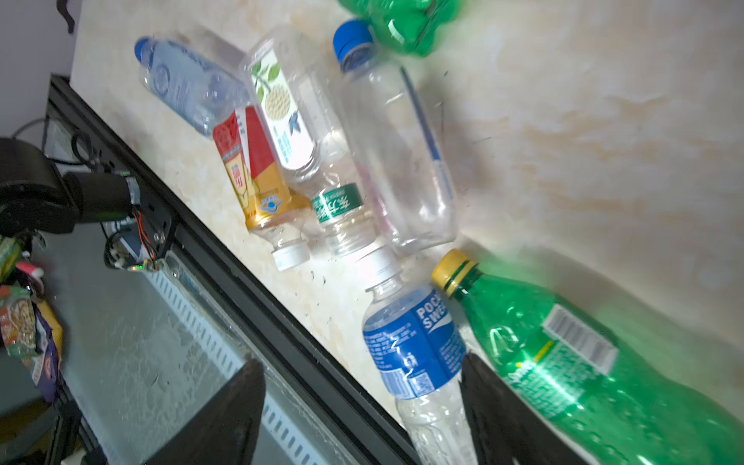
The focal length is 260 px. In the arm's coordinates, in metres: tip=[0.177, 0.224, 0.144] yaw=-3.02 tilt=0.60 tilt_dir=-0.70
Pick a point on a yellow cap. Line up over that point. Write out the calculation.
Yellow cap: pixel (448, 275)
Spot straight below the gripper: (414, 295)
Gap right in the image ≈ 0.020 m
Gap up in the image ≈ 0.011 m
Image right, in the arm's axes = (cos(yaw), sin(yaw)) = (cos(-3.02), sin(-3.02)) = (-0.993, -0.121)
Image up, in the arm's axes = (-sin(yaw), cos(yaw)) = (0.121, -0.993)
Move = gap right · image right + gap up · image up = 0.020 · (-0.993, -0.121) + 0.011 · (0.121, -0.993) = (-0.019, -0.013) m
Target = tip + move = (0.177, 0.224) + (-0.019, -0.013) = (0.158, 0.211) m
Distance to move = √((-0.019)² + (-0.013)²) = 0.023 m
Lined up before the move (within 0.02 m)? 0.023 ≥ 0.02, so no
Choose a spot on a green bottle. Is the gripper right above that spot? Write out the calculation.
Green bottle: pixel (634, 417)
Spot straight below the gripper: (414, 295)
Gap right in the image ≈ 0.105 m
Gap up in the image ≈ -0.036 m
Image right, in the arm's axes = (cos(yaw), sin(yaw)) = (cos(-3.02), sin(-3.02)) = (-0.993, -0.121)
Image up, in the arm's axes = (-sin(yaw), cos(yaw)) = (0.121, -0.993)
Move = gap right · image right + gap up · image up = 0.105 · (-0.993, -0.121) + (-0.036) · (0.121, -0.993) = (-0.109, 0.023) m
Target = tip + move = (0.177, 0.224) + (-0.109, 0.023) = (0.068, 0.247) m
Distance to move = √((-0.109)² + 0.023²) = 0.111 m
Lined up (within 0.02 m)? 0.111 ≥ 0.02, so no
